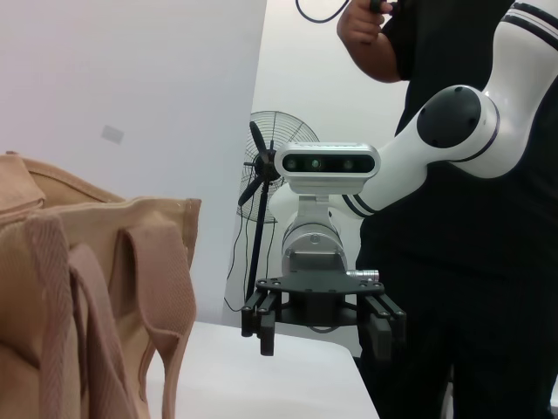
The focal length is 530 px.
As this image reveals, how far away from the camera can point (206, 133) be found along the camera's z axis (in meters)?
0.833

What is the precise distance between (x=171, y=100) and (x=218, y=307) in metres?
0.339

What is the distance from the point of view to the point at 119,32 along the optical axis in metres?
0.809

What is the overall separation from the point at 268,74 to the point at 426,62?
1.782m

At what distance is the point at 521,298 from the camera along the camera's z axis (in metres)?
0.816

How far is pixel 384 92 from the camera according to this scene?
102.02 inches

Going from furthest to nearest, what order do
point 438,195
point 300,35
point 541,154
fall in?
point 300,35 > point 438,195 > point 541,154

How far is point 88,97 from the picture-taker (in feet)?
2.694

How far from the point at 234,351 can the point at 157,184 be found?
29.2cm

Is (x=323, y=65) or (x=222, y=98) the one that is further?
(x=323, y=65)

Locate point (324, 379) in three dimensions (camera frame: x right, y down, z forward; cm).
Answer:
(6.5, 21.0, 67.0)

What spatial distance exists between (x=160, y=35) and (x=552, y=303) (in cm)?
71.2

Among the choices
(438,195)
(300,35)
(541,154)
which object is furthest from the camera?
(300,35)

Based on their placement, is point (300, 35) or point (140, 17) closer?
point (140, 17)

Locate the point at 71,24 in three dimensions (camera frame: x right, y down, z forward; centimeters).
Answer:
(-30.4, -28.2, 80.6)

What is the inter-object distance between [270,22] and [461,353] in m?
2.014

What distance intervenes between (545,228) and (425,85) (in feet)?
0.934

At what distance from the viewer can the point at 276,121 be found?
260.7cm

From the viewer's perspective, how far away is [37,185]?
36.6cm

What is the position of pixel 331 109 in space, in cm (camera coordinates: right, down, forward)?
(28.5, -49.9, 259.2)

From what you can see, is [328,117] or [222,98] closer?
[222,98]

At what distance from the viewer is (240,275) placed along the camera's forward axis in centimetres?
295.8

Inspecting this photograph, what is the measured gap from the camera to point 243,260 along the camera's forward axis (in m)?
2.940
